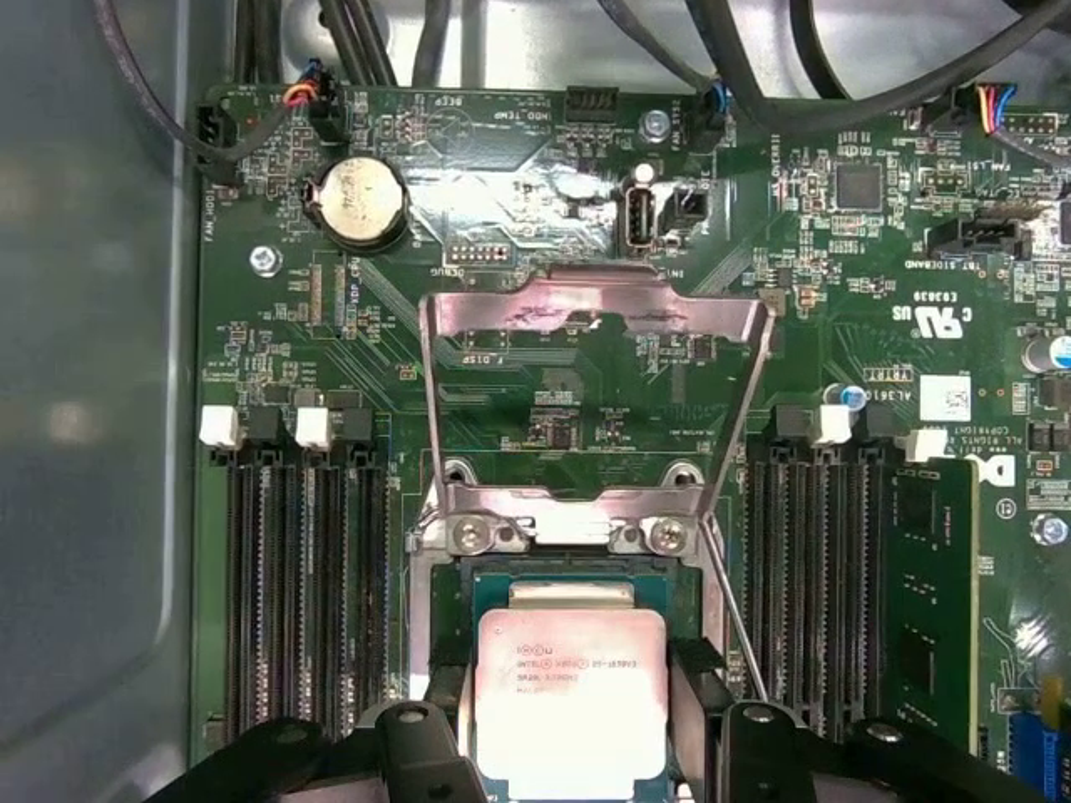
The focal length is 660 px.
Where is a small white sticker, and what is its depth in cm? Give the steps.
Location: (942, 393)
Edge pixels: (921, 398), (969, 398)
Span in the image = 969 - 921 = 48 px
Physical span ≈ 1.3 cm
Distance from the camera = focal length · physical span / span in the image = 660 · 1.3 / 48 = 17.9 cm
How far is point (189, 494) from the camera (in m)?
0.158
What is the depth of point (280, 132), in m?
0.162
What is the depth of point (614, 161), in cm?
16.5
